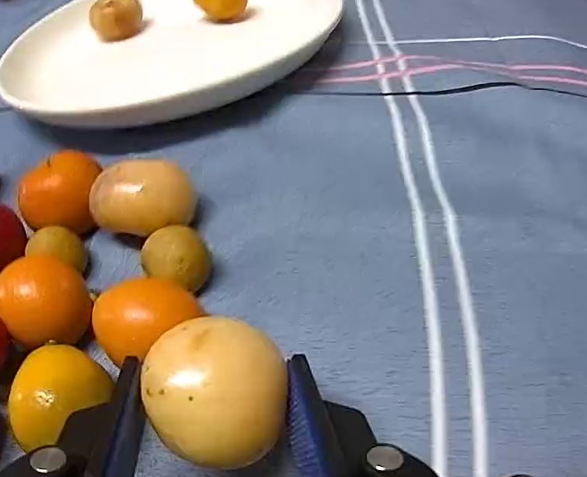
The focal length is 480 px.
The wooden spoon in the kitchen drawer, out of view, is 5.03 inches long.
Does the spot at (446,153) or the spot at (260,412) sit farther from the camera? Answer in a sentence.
The spot at (446,153) is farther.
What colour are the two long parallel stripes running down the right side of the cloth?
The two long stripes are white.
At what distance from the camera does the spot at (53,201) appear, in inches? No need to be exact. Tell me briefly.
Roughly 8 in.
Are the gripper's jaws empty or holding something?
Holding something
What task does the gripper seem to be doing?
It seems to be picking up pieces of fruit or vegetables, perhaps to move them onto the plate.
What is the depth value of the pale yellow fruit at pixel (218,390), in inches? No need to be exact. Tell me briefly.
Maybe 4 in.
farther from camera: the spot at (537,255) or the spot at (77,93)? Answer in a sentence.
The spot at (77,93) is more distant.
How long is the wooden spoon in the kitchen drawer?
5.03 inches
